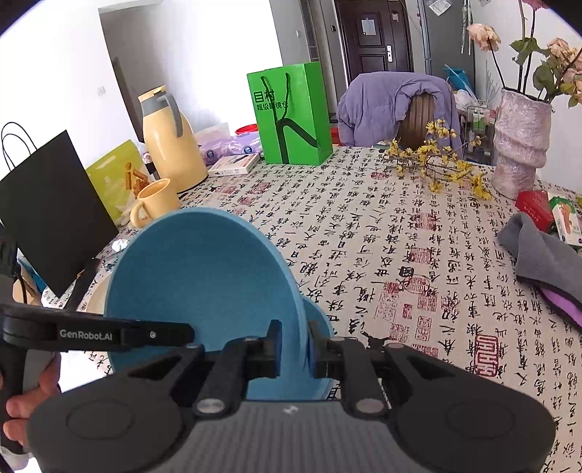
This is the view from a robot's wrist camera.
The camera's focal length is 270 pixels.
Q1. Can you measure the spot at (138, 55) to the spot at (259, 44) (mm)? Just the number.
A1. 2114

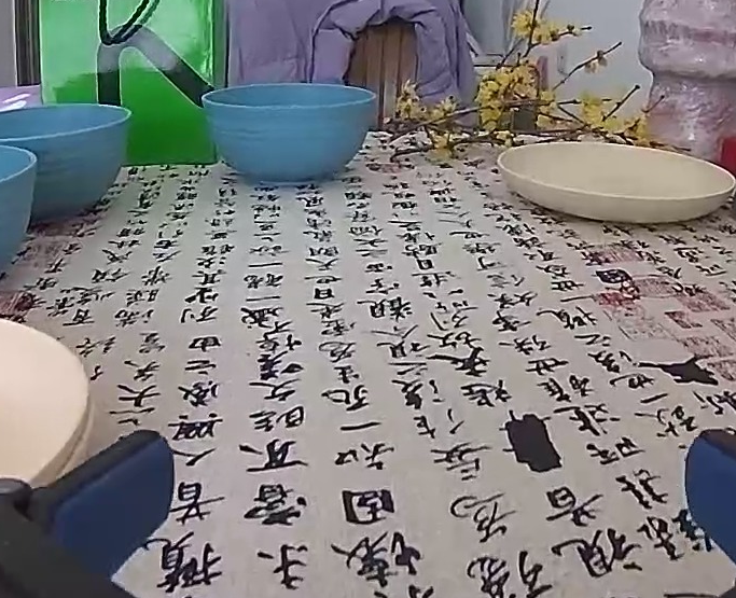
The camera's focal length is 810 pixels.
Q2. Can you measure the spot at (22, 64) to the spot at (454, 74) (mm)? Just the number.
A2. 3020

